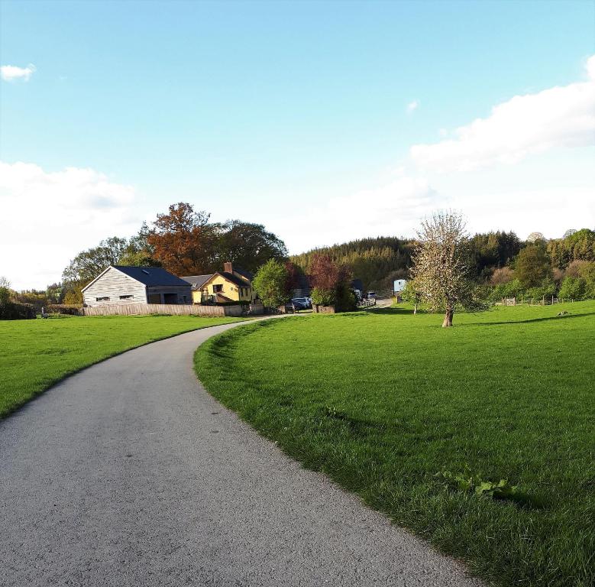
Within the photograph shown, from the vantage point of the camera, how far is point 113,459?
21.1 feet

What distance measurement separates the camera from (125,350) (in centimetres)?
2000

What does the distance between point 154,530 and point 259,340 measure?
20240 mm

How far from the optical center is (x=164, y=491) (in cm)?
523

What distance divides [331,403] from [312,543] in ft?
17.3

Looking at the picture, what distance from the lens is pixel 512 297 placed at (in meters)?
70.0

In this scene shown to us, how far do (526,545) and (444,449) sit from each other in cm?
262

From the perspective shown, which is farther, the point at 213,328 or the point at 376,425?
the point at 213,328

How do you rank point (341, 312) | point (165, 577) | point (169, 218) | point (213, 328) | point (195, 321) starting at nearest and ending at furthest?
point (165, 577), point (213, 328), point (195, 321), point (341, 312), point (169, 218)

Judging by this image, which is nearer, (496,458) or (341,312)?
(496,458)

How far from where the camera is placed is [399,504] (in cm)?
456

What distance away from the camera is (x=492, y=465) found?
5.75 metres

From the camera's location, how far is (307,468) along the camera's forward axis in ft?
19.1

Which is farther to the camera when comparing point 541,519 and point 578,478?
point 578,478

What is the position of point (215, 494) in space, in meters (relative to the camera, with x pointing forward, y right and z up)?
(5.05, -1.01, -2.47)

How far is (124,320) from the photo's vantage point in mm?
42188

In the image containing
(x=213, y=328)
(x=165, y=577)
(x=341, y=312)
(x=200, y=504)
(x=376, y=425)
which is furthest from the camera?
(x=341, y=312)

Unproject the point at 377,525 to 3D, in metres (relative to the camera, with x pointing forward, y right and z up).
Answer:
(4.26, 0.83, -2.39)

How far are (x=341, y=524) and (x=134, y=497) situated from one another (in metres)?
2.60

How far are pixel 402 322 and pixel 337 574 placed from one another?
33.0 metres

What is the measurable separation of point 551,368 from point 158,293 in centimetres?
5004

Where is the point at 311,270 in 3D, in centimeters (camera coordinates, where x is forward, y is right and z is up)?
(5444, 182, 308)

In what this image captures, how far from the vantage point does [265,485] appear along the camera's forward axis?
5.27 m
